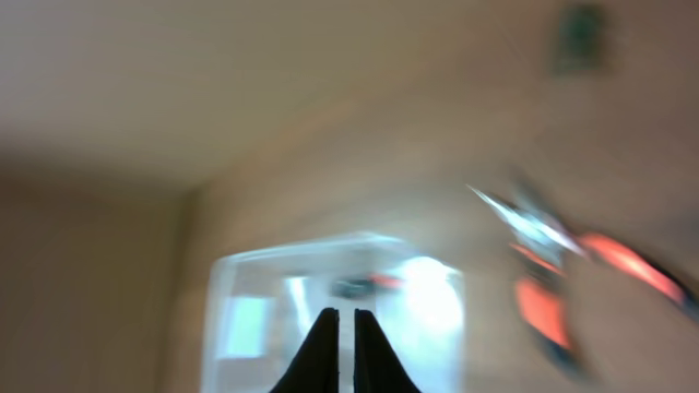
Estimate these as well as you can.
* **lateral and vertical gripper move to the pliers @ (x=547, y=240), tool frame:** Right 17 cm, down 9 cm.
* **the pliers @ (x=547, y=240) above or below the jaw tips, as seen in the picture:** Above.
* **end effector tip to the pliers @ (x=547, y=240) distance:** 27 cm.
